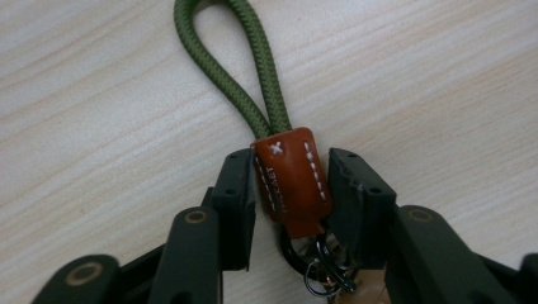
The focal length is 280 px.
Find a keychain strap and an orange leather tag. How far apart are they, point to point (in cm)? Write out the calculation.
Keychain strap: pixel (264, 129), depth ≈ 10.3 cm
Orange leather tag: pixel (293, 189), depth ≈ 8.5 cm
Gap in the image plane ≈ 2.2 cm
Depth gap = 10.3 - 8.5 = 1.8 cm
Total distance = √(gap in the image plane² + depth gap²) = √(2.2² + 1.8²) = 2.8 cm
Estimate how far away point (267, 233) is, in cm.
11.0
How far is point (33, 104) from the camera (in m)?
0.109
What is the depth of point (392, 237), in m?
0.068
